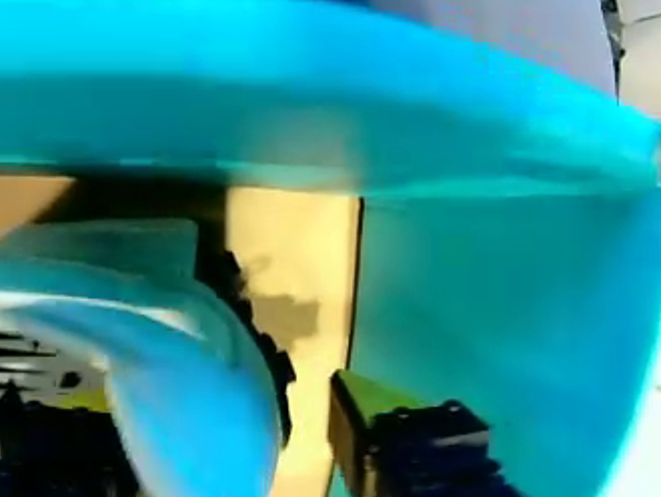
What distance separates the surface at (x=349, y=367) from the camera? Around 19.3 centimetres.
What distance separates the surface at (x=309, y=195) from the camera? Around 17.4 centimetres.
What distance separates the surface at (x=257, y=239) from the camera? Around 16.9 centimetres.
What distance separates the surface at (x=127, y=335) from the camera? Around 7.2 centimetres.
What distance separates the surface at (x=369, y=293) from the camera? Around 17.7 centimetres.
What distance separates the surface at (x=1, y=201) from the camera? Around 12.9 centimetres.
